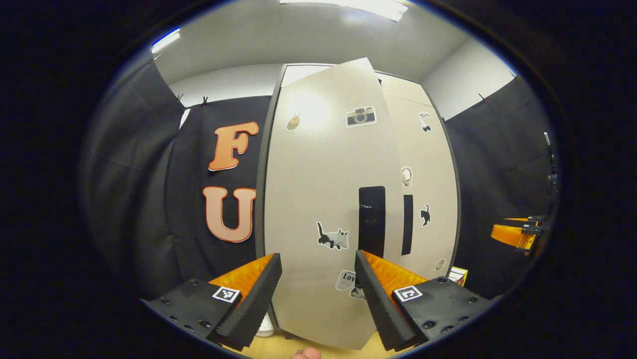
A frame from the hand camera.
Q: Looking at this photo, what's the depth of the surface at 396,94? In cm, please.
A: Roughly 38.0cm from the viewpoint.
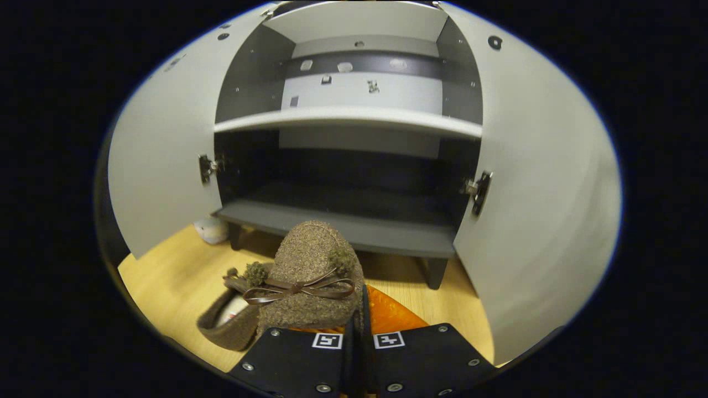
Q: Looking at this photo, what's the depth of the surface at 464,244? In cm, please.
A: Roughly 23.0cm from the viewpoint.
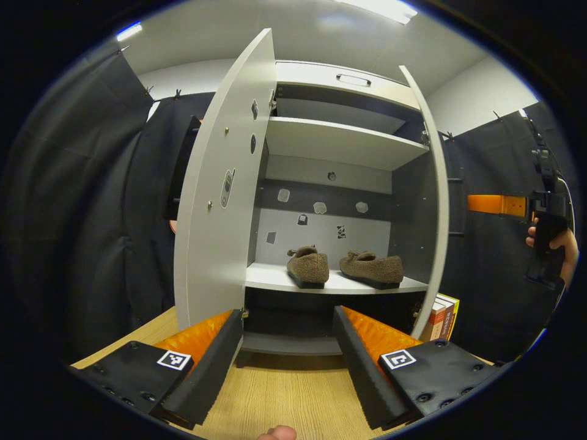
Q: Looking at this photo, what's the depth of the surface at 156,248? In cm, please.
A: Roughly 82.8cm from the viewpoint.
